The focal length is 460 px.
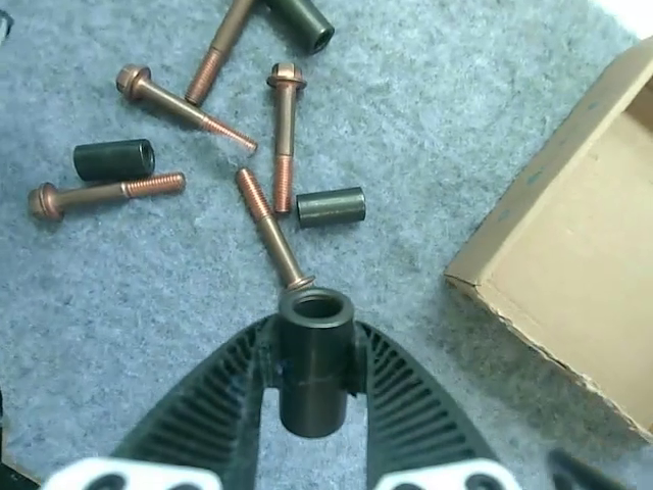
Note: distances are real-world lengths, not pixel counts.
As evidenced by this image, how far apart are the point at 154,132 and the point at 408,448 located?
21.7 cm

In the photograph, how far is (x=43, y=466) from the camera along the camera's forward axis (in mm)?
242

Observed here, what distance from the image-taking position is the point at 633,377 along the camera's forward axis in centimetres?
25.1

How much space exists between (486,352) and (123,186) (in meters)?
0.21

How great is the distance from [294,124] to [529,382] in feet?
0.61

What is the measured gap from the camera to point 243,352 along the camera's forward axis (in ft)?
0.35

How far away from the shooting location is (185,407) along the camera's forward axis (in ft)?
0.29

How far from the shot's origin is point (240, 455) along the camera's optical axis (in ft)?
0.27

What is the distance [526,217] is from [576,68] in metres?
0.11

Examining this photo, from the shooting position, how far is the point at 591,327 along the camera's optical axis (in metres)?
0.25

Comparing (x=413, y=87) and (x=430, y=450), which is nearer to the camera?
(x=430, y=450)

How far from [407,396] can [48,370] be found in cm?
22.5

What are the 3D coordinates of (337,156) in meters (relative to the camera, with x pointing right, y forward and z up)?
(-0.001, 0.246, 0.048)

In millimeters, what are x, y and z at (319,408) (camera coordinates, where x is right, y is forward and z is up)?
(-5, 113, -40)

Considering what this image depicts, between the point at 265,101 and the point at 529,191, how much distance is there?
0.14 metres

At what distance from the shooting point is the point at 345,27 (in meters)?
0.24

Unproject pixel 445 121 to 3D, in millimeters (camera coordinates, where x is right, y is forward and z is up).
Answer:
(57, 248, 67)

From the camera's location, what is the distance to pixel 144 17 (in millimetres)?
242

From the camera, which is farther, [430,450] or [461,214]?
[461,214]

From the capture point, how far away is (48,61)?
24.0 cm

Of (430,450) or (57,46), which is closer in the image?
(430,450)
